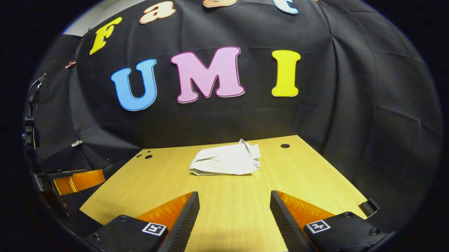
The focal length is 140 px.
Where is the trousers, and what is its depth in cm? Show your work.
Position in the image: (226, 160)
Edge pixels: (194, 157), (260, 156)
Span in pixels = √((260 − 194)² + (157 − 156)²) = 66 px
True span ≈ 30.1 cm
Distance from the camera = focal length × true span ÷ span in pixels = 140 × 30.1 ÷ 66 = 63.8 cm
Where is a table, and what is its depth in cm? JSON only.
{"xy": [233, 208], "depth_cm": 39.3}
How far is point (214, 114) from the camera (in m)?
0.78
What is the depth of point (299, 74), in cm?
69.5
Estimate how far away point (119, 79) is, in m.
0.57
